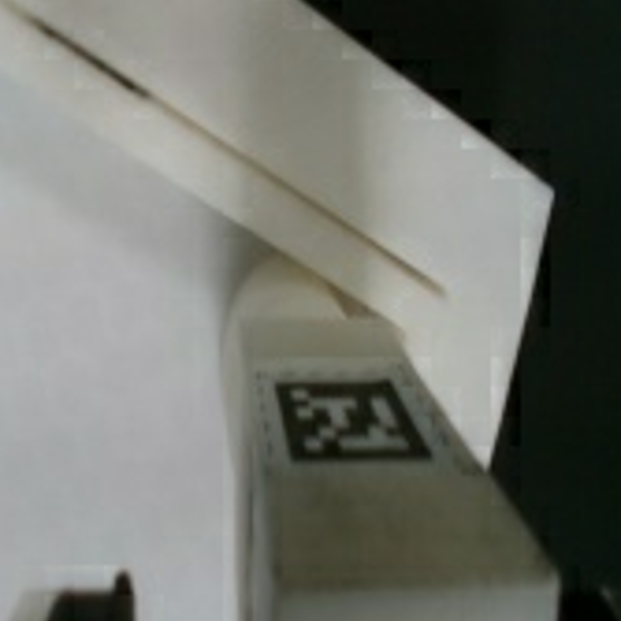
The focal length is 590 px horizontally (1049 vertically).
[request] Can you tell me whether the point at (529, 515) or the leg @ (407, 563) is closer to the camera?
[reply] the leg @ (407, 563)
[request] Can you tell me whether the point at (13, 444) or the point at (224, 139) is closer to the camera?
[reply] the point at (224, 139)
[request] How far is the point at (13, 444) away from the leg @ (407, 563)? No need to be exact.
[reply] about 11 cm
